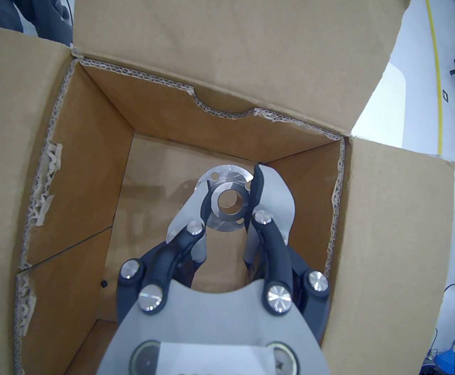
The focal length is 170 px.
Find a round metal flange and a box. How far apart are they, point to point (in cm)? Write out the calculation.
Round metal flange: at (225, 177), depth ≈ 13.2 cm
Box: at (161, 93), depth ≈ 13.5 cm
Difference in the image plane ≈ 8.5 cm
Depth difference = 13.5 − 13.2 = 0.3 cm
Total distance = √(difference in the image plane² + depth difference²) = √(8.5² + 0.3²) = 8.5 cm
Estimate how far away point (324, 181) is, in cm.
16.2
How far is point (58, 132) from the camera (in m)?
0.112
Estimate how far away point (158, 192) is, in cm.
26.0
